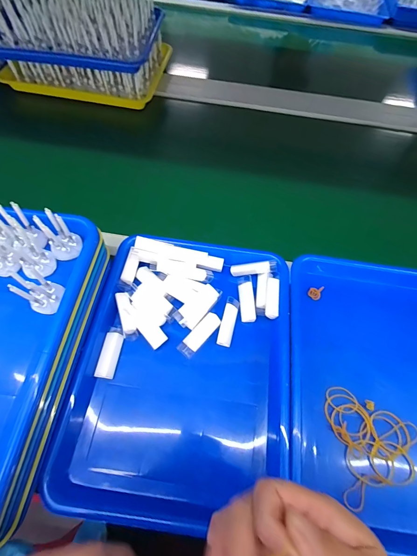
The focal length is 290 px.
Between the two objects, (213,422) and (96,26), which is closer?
(213,422)

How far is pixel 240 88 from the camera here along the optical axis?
68.0cm

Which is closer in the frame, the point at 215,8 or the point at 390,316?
the point at 390,316

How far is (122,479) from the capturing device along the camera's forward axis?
12.20 inches

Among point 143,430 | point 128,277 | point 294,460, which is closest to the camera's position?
point 294,460

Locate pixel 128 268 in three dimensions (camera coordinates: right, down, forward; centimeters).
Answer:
(-11.5, -1.4, 40.9)

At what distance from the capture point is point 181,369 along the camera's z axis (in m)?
0.36

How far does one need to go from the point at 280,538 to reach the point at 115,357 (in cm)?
25.9

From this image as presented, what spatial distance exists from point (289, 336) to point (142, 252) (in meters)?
0.23

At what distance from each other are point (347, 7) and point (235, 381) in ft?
3.62

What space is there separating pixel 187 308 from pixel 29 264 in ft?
0.64

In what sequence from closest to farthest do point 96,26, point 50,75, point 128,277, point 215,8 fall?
point 128,277 → point 96,26 → point 50,75 → point 215,8

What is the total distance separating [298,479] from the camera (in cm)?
29.3

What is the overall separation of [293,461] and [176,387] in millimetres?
152

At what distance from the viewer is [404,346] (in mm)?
409

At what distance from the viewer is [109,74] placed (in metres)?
0.59

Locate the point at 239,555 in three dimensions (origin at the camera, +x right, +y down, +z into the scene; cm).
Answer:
(1.7, 15.3, 15.7)

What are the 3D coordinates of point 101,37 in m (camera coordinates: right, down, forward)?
(-0.203, -0.456, 0.541)

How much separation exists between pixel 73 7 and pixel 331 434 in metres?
0.84

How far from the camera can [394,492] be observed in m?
0.31

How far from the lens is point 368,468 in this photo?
31.7 cm

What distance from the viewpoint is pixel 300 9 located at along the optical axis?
2.832ft

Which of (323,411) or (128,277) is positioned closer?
(323,411)
